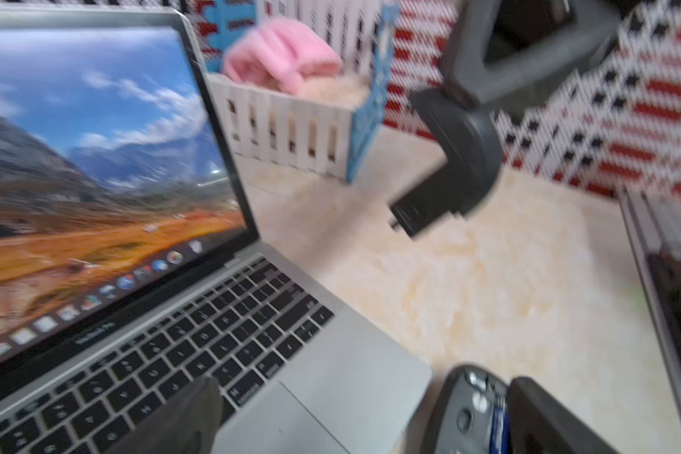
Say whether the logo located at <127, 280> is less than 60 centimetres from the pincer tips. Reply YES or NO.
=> YES
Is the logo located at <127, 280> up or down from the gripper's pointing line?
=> down
